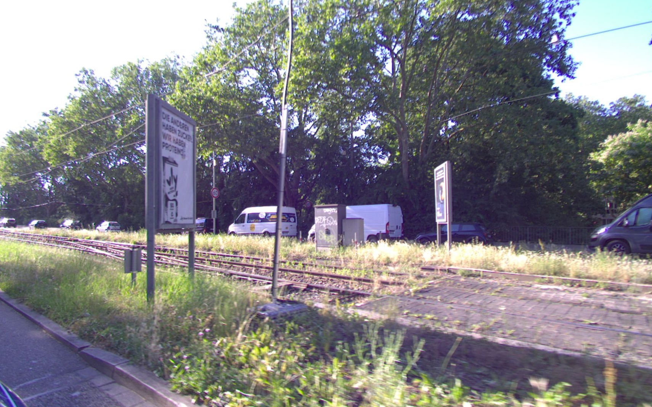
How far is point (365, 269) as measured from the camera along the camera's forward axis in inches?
480

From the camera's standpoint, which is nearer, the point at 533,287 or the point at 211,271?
the point at 533,287

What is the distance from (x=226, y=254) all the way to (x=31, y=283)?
32.7 ft

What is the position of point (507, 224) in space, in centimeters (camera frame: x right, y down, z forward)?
(1119, 128, 2387)

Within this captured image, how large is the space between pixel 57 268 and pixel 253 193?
66.2 ft

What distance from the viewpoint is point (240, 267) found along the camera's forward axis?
42.8ft

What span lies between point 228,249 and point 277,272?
6.38 meters

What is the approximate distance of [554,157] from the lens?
2319 cm

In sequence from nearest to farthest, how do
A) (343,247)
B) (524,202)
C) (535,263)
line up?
1. (535,263)
2. (343,247)
3. (524,202)

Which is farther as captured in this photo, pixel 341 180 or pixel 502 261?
pixel 341 180

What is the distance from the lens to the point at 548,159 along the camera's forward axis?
2119cm

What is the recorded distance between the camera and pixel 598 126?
6057 centimetres

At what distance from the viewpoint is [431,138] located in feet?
92.9

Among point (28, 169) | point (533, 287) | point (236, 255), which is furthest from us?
point (28, 169)

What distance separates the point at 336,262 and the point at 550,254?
6385mm

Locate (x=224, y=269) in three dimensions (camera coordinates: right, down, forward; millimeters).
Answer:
(-3299, 2099, 12203)

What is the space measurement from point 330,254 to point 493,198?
1451cm

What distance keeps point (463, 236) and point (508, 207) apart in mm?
7725

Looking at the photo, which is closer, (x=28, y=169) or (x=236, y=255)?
(x=236, y=255)

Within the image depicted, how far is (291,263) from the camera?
13492 mm

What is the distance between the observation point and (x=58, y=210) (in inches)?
2778

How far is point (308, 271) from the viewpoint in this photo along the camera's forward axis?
39.7 feet

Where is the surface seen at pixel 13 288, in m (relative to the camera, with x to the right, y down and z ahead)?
(-6.17, 1.64, 7.26)
